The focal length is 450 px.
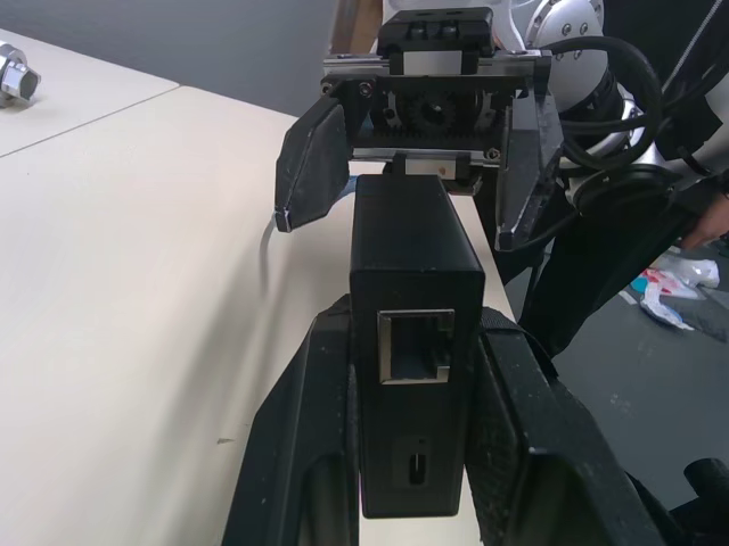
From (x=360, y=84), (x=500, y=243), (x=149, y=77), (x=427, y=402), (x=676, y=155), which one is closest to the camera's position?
(x=427, y=402)

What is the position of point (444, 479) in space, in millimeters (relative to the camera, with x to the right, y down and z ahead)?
(15, 38, 83)

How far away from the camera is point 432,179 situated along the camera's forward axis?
0.108 m

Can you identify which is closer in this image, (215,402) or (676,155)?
(215,402)

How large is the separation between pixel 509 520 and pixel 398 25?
0.451 ft

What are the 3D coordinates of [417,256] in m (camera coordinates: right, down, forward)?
(0.008, -0.003, 0.072)

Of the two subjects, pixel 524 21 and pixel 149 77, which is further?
pixel 149 77

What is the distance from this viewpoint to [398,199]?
9.6cm

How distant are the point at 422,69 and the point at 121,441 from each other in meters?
0.177

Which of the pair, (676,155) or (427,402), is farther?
(676,155)

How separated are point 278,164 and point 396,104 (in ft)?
0.190

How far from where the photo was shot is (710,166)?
11.32 inches

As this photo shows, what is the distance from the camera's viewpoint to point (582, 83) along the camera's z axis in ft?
0.795

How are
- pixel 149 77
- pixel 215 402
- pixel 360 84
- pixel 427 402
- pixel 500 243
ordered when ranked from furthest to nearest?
pixel 149 77 → pixel 215 402 → pixel 360 84 → pixel 500 243 → pixel 427 402

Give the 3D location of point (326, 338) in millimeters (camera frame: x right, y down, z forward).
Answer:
(-7, 11, 78)

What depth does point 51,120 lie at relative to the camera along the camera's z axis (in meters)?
0.403

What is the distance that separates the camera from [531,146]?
0.112 m

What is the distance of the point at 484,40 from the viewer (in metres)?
0.137

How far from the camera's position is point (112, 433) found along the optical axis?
17.7 centimetres

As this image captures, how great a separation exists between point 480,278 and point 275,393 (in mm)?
36

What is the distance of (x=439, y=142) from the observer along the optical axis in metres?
0.157

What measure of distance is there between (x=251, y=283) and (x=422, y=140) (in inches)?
6.32
